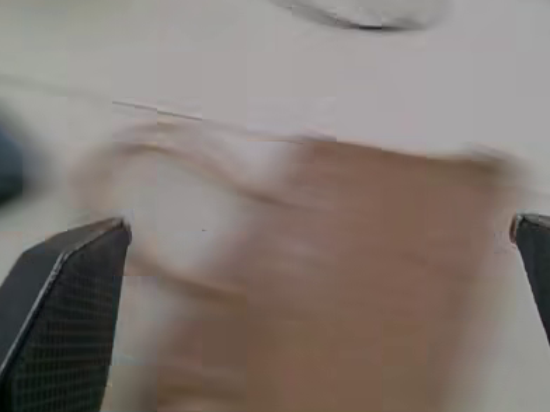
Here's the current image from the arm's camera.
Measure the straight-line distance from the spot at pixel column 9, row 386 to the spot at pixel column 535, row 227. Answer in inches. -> 3.4
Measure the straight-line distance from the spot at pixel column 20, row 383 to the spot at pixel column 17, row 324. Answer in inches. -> 0.3
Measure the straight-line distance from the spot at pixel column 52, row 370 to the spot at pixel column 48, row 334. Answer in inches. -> 0.2
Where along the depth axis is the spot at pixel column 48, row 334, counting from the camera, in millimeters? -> 65
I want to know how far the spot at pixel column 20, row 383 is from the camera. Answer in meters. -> 0.058
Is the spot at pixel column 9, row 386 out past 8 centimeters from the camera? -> no
